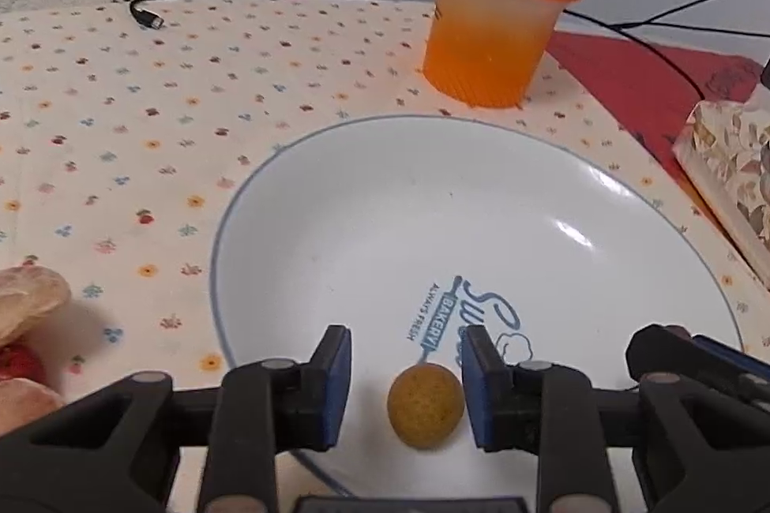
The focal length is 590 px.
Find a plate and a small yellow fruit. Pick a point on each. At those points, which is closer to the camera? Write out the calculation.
Plate: at (384, 179), depth: about 25.9 cm
Small yellow fruit: at (425, 404), depth: about 17.1 cm
Comparison: 17.1 < 25.9
Closer: small yellow fruit
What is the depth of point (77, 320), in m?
0.189
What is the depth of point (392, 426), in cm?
18.4
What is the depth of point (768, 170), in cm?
30.4
